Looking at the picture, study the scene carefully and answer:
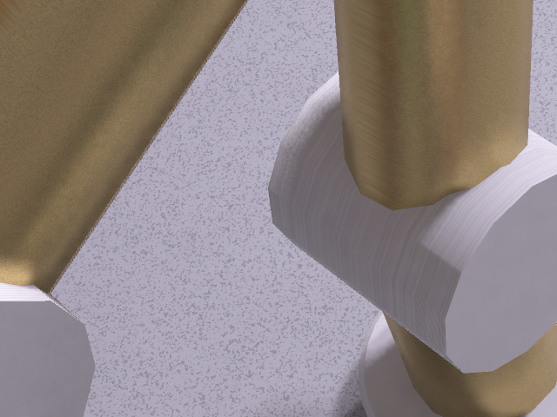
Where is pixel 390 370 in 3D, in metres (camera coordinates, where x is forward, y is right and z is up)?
(0.836, 0.057, -0.082)

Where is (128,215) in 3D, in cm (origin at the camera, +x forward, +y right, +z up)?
(98.6, -9.0, -0.4)

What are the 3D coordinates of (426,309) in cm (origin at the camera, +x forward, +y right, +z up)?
(67.0, 6.0, -4.1)

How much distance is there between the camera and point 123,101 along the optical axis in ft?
1.748

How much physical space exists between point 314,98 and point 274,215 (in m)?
0.059

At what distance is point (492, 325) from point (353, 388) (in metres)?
0.197

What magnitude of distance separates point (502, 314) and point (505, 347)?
2.3 cm

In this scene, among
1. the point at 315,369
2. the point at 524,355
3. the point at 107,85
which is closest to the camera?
the point at 107,85

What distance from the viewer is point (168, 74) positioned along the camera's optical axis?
0.536m

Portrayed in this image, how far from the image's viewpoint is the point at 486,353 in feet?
2.301

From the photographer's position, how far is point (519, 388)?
2.564ft

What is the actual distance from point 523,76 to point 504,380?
183mm

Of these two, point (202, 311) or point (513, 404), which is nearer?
point (513, 404)

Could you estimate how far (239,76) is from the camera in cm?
102.7

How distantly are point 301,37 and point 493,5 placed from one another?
0.435 meters

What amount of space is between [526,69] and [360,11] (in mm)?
77

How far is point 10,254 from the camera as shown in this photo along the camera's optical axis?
54.6cm

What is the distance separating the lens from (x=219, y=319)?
0.925m

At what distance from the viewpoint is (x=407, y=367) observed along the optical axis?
80.3 centimetres

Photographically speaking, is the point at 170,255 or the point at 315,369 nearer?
the point at 315,369

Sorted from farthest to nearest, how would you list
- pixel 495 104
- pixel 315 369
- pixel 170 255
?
pixel 170 255
pixel 315 369
pixel 495 104

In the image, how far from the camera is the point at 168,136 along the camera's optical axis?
101.4 centimetres

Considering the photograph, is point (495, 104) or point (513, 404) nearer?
point (495, 104)
